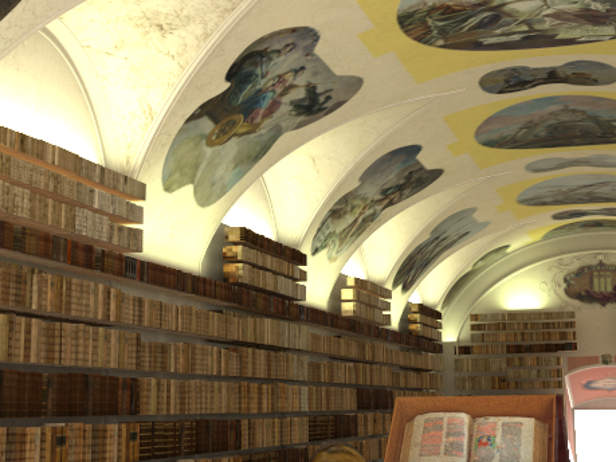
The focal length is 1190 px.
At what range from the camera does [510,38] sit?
1837 cm

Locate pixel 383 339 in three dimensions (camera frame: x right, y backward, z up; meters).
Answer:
(1.86, -29.65, -2.65)

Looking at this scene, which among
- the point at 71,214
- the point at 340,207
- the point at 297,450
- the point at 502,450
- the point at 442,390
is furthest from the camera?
the point at 442,390

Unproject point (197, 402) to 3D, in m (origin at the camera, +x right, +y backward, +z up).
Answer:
(-1.58, -17.35, -2.45)

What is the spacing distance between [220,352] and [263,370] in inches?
83.4

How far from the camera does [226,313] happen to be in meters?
19.7

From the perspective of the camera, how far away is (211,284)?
18080 mm

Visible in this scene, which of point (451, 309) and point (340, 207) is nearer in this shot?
point (340, 207)

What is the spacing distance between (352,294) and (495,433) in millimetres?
18063

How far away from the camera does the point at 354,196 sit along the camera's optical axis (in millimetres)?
24283

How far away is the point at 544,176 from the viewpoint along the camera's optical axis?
29578 millimetres

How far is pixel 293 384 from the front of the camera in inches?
942

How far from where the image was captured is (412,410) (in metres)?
9.39

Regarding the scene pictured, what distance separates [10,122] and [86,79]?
2.06m

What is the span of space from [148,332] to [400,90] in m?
6.09

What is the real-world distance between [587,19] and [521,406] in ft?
31.7

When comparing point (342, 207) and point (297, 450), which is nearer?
point (297, 450)

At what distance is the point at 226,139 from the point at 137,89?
2.37 meters

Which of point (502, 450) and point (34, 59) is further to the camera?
point (34, 59)

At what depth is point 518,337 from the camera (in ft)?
127

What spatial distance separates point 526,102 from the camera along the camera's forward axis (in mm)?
22351

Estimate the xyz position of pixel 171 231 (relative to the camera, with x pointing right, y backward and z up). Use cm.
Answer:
(-204, -1784, 0)

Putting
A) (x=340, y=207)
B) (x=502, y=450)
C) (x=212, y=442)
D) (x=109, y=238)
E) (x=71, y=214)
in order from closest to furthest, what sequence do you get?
(x=502, y=450)
(x=71, y=214)
(x=109, y=238)
(x=212, y=442)
(x=340, y=207)
